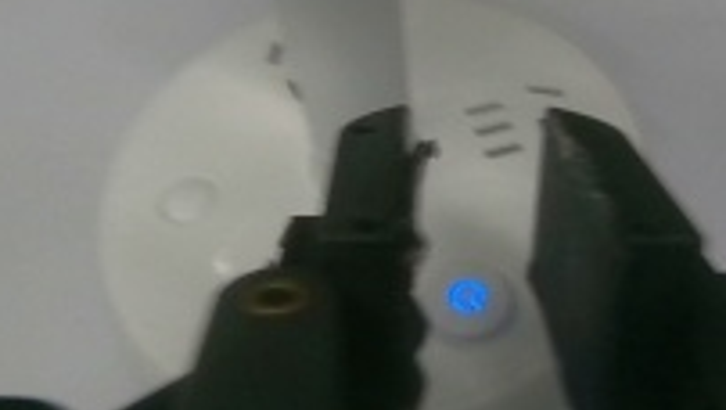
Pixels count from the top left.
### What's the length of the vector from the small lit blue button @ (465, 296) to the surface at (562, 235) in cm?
approx. 5.0 cm

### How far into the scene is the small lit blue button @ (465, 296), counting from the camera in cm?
approx. 14.3 cm

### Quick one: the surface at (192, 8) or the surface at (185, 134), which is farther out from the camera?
the surface at (192, 8)

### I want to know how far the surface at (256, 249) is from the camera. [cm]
approx. 15.6 cm

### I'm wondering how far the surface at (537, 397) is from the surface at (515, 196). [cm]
approx. 3.9 cm

